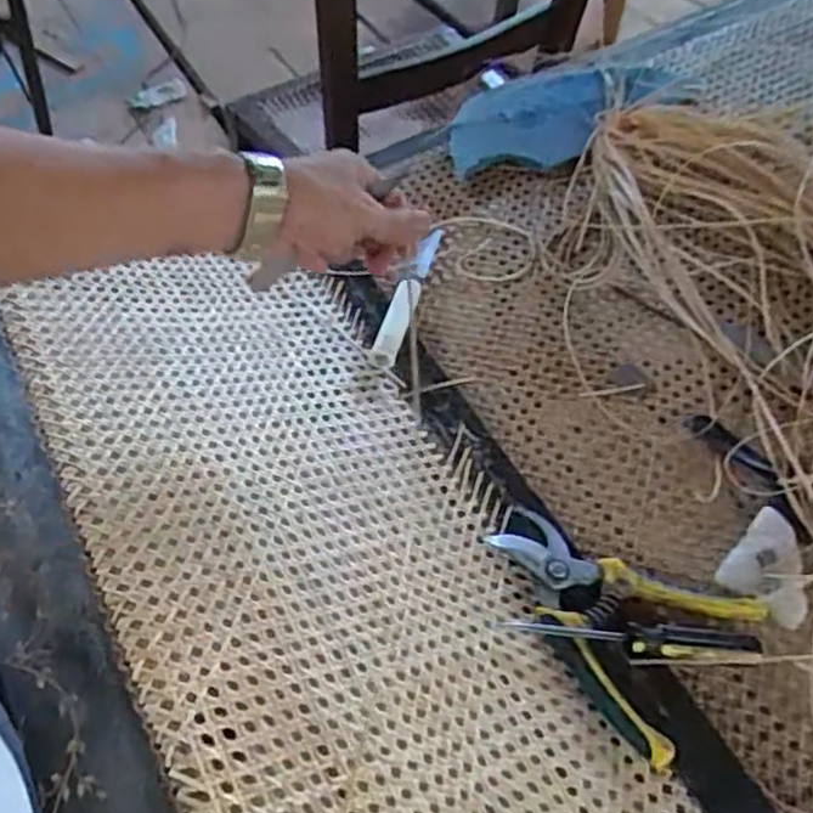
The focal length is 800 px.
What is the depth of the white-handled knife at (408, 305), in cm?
72.5
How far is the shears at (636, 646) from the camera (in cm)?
55.5
